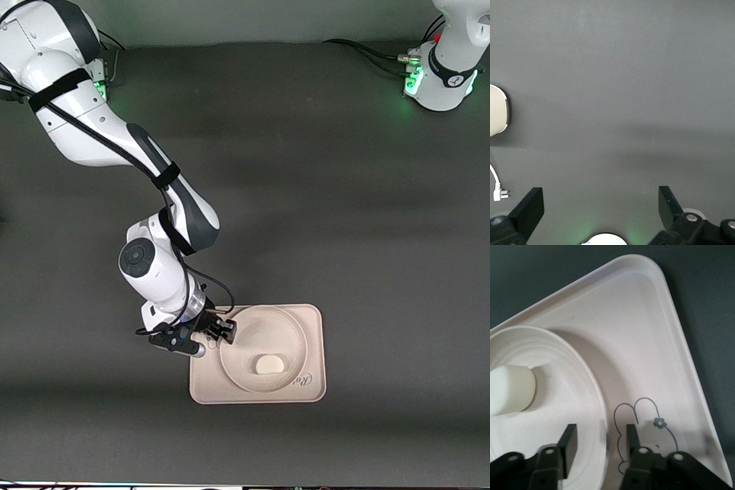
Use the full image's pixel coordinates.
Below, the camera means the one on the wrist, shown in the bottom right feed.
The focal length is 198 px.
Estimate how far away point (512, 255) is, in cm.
23.6
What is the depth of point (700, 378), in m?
0.154
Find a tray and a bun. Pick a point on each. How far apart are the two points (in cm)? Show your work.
Tray: at (649, 342), depth ≈ 16.8 cm
Bun: at (504, 390), depth ≈ 18.0 cm
Difference in the image plane ≈ 13.8 cm
Depth difference = 18.0 - 16.8 = 1.2 cm
Distance = sqrt(difference in the image plane^2 + depth difference^2) = sqrt(13.8^2 + 1.2^2) = 13.9 cm
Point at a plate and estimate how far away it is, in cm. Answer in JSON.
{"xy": [567, 393], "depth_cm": 19.8}
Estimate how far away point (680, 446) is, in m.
0.156
